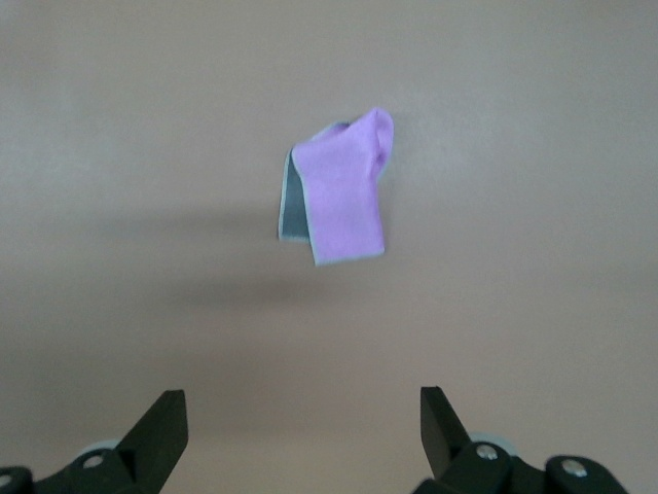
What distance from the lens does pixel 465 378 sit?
54.8 cm

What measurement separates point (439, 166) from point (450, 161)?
15mm

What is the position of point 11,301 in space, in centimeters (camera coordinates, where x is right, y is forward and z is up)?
(-44.6, 55.0, -7.3)

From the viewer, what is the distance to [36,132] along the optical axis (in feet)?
1.666

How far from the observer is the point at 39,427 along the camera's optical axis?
581 mm

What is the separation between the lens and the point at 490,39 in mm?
472

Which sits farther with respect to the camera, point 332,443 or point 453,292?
point 332,443

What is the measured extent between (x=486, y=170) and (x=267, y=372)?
1.304 ft

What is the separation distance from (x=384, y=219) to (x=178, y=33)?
34.2 centimetres

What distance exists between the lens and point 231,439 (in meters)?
0.576

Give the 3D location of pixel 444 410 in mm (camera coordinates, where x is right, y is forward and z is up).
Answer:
(37, 128, -52)

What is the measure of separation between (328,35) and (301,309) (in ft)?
1.138

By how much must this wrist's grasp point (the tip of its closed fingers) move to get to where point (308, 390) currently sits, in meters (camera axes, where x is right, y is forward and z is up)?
(-0.021, 0.396, -0.140)

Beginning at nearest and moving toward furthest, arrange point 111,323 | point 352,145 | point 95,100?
point 352,145 < point 95,100 < point 111,323

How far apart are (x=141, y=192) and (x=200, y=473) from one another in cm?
41.8

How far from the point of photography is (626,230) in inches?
19.90

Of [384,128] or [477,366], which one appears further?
[477,366]

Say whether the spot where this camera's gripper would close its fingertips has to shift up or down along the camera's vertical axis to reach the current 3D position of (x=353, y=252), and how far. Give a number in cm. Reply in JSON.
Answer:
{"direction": "up", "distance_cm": 5.5}

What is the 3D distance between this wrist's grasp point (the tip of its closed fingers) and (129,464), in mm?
70

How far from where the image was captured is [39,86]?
49.8 cm

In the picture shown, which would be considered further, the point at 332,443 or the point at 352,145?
the point at 332,443

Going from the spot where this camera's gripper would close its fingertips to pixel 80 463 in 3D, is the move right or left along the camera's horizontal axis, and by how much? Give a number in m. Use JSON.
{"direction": "left", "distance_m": 0.054}

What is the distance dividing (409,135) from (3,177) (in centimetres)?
53.2

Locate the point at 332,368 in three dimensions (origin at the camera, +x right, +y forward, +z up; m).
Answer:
(0.001, 0.553, -0.167)

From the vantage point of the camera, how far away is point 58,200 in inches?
20.59

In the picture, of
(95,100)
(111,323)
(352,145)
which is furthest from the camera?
(111,323)

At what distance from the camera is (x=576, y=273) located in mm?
518
